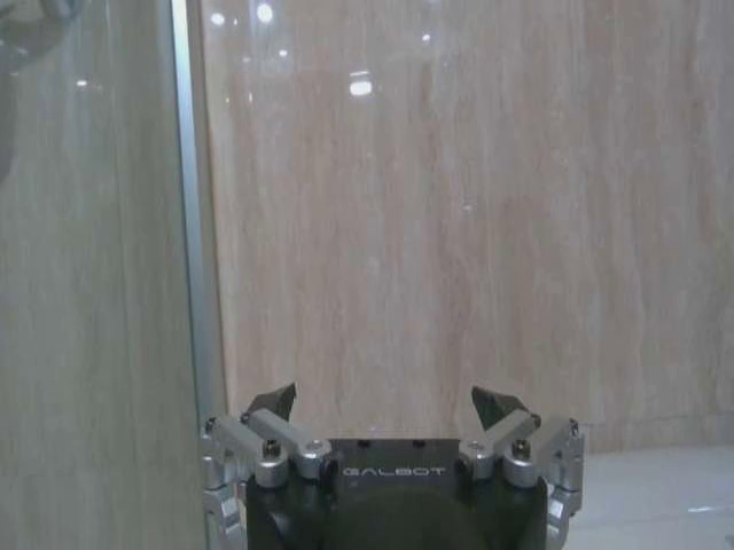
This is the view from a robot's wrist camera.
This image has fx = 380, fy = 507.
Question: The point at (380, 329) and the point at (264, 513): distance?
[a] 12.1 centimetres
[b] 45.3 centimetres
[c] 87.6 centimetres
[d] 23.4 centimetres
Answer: [b]

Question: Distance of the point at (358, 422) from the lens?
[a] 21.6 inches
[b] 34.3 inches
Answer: [a]

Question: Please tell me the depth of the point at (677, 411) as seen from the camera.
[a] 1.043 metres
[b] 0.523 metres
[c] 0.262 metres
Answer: [b]

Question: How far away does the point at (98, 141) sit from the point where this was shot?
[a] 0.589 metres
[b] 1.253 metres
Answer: [a]

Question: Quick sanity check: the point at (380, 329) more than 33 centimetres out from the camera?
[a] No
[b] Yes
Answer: [b]

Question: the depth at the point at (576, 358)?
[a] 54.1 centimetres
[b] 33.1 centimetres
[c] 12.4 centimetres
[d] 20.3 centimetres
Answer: [a]

